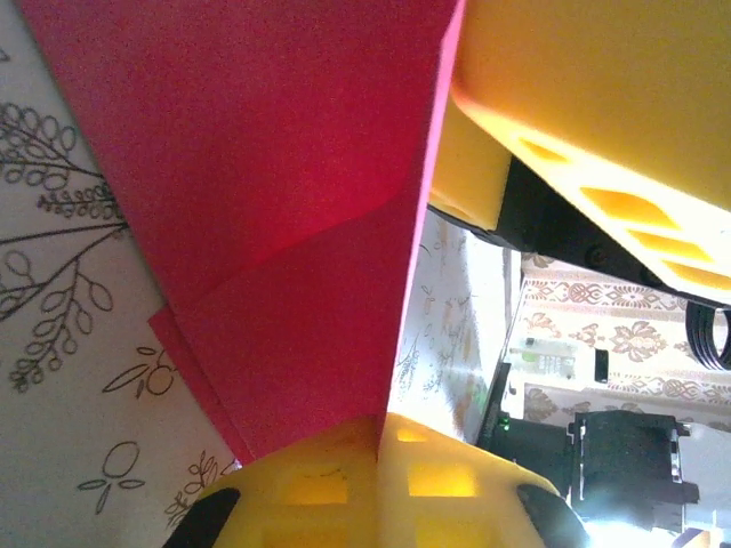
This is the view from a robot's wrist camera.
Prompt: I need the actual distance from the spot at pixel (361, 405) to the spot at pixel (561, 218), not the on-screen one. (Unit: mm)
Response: Around 81 mm

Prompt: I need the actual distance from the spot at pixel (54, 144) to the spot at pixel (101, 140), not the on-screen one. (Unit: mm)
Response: Around 6 mm

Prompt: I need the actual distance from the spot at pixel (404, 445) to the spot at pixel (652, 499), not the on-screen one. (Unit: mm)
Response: Around 334 mm

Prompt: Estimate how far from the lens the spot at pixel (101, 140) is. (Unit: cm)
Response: Around 6.1 cm

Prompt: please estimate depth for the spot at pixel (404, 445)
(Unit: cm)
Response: Around 7.6 cm

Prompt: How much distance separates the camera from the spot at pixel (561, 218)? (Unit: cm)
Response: Around 12.8 cm

